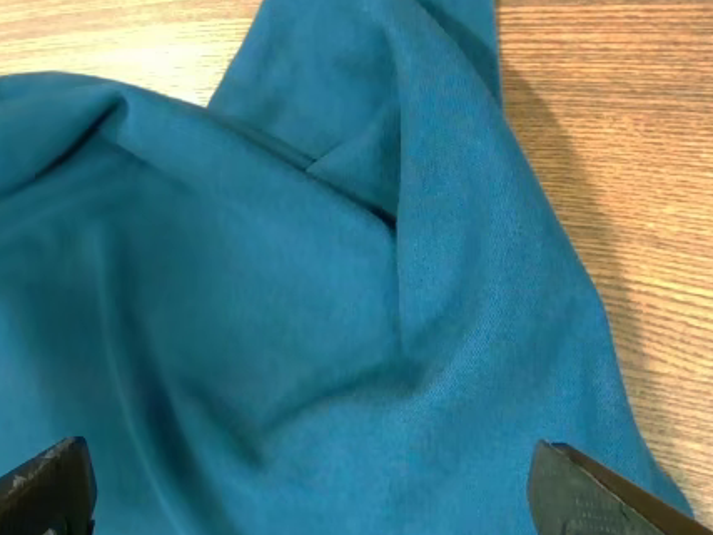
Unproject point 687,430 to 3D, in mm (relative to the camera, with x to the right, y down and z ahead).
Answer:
(126, 62, 214)

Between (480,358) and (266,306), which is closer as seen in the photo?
(480,358)

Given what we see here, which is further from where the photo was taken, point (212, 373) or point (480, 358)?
point (212, 373)

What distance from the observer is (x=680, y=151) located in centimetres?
22.1

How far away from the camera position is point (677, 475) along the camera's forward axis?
214mm

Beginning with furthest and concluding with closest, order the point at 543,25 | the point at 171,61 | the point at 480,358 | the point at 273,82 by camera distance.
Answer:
the point at 171,61 → the point at 273,82 → the point at 543,25 → the point at 480,358

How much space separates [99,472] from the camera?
0.935 feet

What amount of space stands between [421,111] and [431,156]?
0.018 meters

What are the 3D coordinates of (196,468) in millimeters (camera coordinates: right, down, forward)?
(-81, 102, 270)

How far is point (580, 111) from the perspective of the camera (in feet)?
0.765

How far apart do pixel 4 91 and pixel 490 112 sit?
276 millimetres

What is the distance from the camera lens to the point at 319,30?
25.7 cm

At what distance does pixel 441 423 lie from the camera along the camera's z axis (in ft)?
0.721

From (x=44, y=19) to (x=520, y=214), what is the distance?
322mm

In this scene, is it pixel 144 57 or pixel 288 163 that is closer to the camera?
pixel 288 163

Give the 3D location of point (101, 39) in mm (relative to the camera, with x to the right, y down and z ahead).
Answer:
(-155, -138, 317)

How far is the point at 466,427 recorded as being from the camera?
0.718 ft

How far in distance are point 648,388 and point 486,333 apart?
6.8cm

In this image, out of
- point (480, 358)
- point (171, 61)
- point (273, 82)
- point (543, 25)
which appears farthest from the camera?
point (171, 61)

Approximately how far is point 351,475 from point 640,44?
0.218 metres

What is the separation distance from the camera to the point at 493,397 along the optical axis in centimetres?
21.6

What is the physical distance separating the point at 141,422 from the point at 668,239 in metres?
0.260

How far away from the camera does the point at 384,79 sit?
24.7 centimetres
